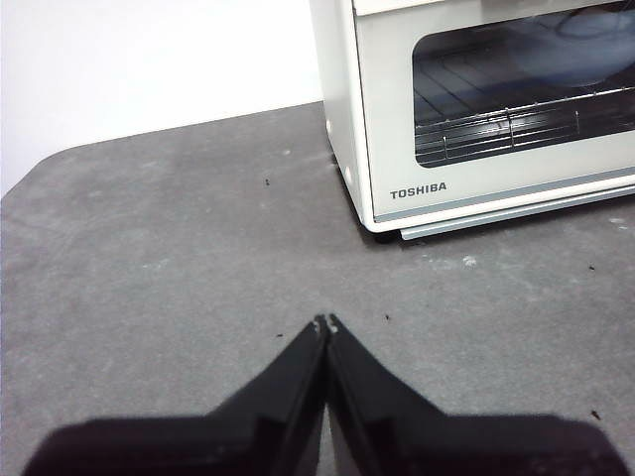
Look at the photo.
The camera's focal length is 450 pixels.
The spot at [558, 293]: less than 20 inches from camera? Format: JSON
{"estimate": true}

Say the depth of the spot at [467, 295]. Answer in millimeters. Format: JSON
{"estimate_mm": 306}

